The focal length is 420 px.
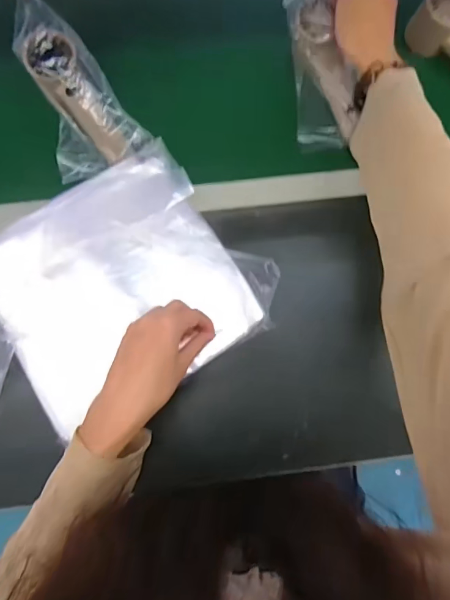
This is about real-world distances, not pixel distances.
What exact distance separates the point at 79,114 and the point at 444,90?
730 mm

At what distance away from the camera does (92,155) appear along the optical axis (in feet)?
1.631

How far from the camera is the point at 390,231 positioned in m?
0.408

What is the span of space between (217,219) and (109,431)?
262 millimetres

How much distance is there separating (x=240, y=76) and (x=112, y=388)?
376mm

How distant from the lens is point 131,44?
482 millimetres

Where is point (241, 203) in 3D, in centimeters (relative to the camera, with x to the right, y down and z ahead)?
(2.0, -11.6, 50.5)

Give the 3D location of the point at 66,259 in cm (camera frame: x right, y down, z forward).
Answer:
(-16.7, -4.2, 45.4)

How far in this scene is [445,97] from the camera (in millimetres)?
827

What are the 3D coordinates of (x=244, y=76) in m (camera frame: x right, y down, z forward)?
(0.023, -0.262, 0.489)

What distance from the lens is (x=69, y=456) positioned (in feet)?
1.229

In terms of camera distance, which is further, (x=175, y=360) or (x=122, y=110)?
(x=122, y=110)

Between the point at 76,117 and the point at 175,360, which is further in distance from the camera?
the point at 76,117

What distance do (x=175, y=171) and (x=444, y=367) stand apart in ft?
1.107

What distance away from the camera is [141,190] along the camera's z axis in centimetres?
46.4

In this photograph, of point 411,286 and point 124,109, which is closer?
point 411,286

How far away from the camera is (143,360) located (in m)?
0.378

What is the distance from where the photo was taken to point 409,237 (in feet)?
1.250

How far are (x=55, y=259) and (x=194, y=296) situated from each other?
5.89 inches

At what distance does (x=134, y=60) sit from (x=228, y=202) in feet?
0.620

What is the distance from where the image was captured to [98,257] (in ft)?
1.485
